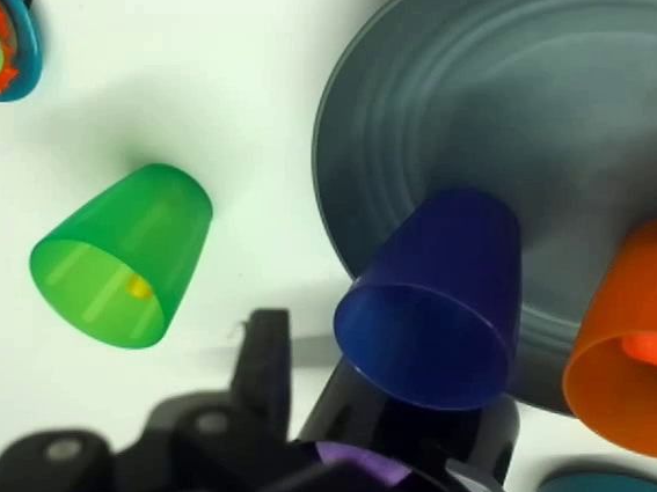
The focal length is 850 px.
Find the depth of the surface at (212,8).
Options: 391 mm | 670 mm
391 mm
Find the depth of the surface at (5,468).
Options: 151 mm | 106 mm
106 mm
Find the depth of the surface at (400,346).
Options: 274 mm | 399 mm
399 mm
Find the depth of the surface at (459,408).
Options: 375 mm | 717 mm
375 mm
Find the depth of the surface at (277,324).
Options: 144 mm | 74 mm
144 mm
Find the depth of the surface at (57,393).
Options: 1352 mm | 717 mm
717 mm
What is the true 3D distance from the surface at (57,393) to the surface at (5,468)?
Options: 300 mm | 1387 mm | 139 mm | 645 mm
645 mm
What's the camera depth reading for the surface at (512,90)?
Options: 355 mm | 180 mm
355 mm
